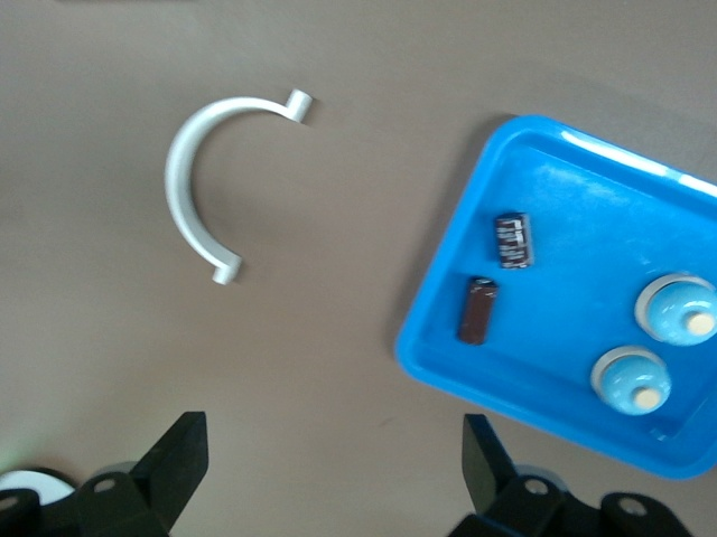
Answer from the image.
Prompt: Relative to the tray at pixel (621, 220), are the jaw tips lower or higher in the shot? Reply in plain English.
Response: The jaw tips are lower in the shot.

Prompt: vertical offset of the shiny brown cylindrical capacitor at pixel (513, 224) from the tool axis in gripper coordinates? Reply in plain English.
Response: Move 0.086 m up.

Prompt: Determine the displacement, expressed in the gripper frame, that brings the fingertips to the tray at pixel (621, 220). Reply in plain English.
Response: Shift 0.243 m right, 0.089 m up and 0.232 m forward.

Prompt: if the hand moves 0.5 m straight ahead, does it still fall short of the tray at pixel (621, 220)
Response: no

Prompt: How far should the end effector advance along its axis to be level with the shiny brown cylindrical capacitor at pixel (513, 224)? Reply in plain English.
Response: Approx. 0.215 m.

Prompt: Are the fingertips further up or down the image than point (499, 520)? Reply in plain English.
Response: In the image, the fingertips appear further up.

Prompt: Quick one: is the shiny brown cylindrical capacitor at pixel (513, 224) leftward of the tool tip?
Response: no

